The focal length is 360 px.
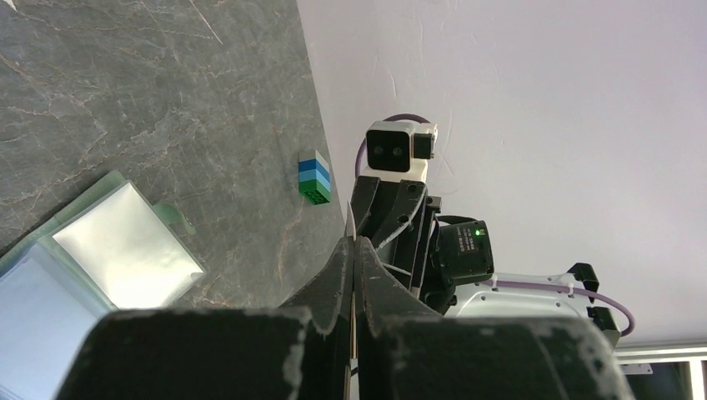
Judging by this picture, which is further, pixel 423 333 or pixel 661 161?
pixel 661 161

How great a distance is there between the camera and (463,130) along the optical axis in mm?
761

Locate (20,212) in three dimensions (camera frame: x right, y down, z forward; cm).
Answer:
(-19.5, 0.6, 20.6)

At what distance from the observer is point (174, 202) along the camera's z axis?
324 mm

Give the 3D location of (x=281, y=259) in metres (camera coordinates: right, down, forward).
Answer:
(-0.108, 0.080, 0.498)

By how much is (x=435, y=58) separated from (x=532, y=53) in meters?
0.19

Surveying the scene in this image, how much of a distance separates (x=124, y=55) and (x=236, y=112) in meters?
0.16

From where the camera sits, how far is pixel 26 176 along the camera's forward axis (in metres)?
0.21

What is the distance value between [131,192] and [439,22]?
26.94 inches

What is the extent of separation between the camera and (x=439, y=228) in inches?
14.64

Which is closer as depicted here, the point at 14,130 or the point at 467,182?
the point at 14,130

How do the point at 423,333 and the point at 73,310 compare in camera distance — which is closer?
the point at 423,333

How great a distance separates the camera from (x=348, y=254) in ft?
0.40

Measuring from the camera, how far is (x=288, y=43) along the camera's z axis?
0.66 metres

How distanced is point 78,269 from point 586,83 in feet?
2.73

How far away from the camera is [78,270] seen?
22.4 centimetres

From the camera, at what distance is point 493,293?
1.387 ft

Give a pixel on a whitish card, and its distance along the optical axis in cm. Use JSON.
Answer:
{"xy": [125, 247], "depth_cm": 24.9}
